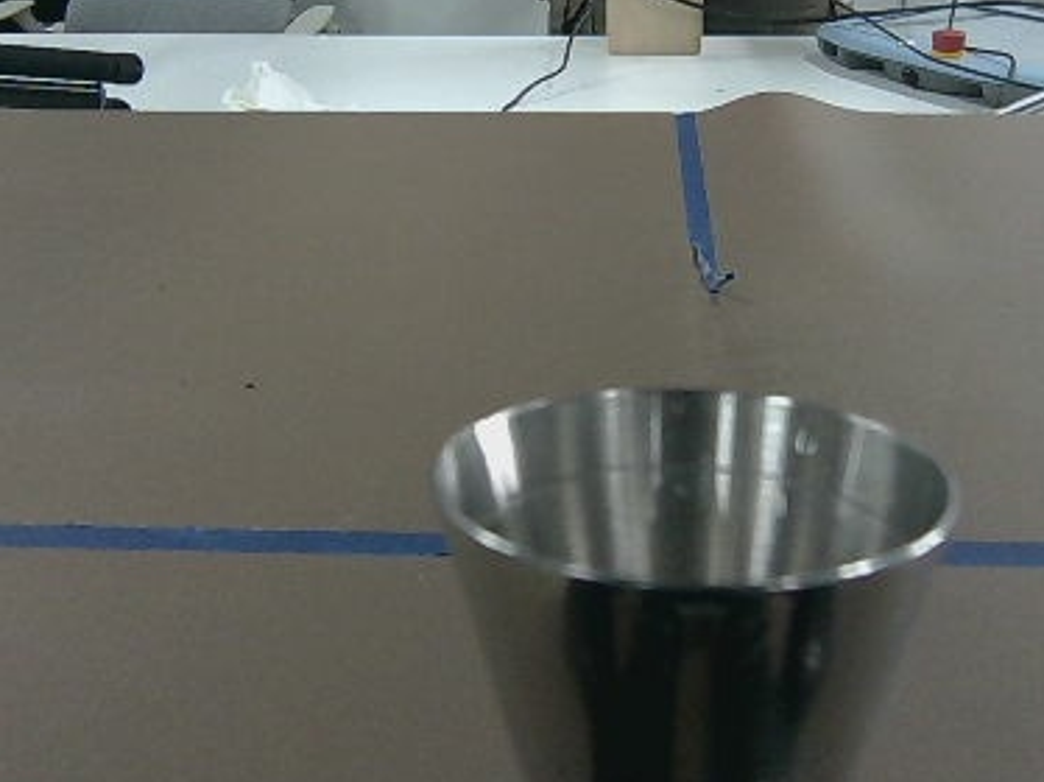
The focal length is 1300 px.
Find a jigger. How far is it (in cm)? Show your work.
Pixel: (746, 596)
Edge pixels: (484, 646), (897, 646)
Size in the image = 897 - 484 = 413 px
Actual size ≈ 5.8 cm
Distance = focal length * actual size / size in the image = 1300 * 5.8 / 413 = 18.3 cm
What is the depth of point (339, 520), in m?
0.332
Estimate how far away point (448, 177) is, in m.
0.597
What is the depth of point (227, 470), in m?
0.356
